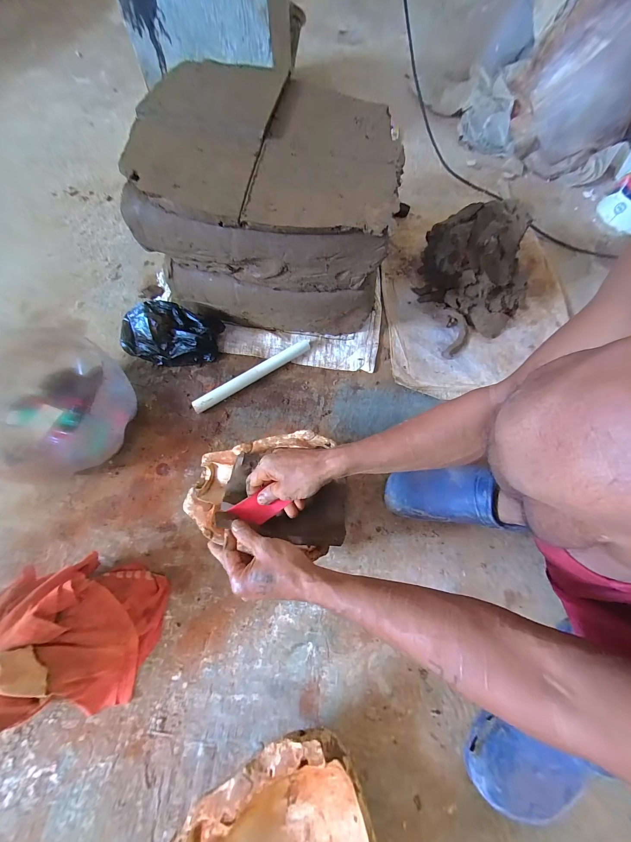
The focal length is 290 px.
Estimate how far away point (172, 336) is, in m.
0.54
